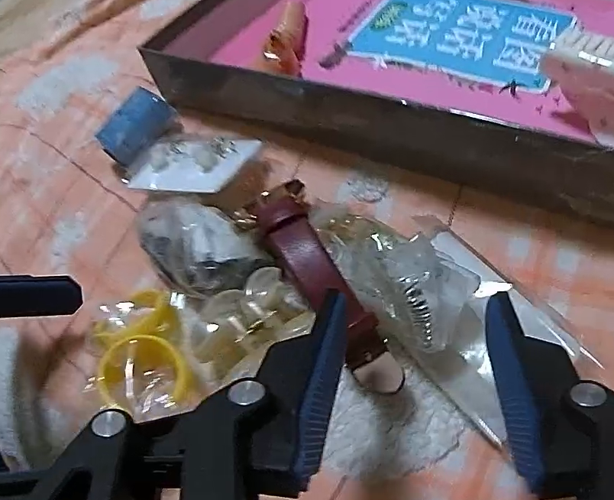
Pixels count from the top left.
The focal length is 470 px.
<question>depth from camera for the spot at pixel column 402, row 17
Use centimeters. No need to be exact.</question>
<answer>26</answer>
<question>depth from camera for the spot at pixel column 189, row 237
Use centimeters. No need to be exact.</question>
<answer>18</answer>
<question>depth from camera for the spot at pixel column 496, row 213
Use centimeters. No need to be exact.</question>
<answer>17</answer>
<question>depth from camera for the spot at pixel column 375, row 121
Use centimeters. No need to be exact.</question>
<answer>18</answer>
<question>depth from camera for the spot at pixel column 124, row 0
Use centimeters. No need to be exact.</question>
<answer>43</answer>
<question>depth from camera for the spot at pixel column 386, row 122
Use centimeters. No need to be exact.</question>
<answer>18</answer>
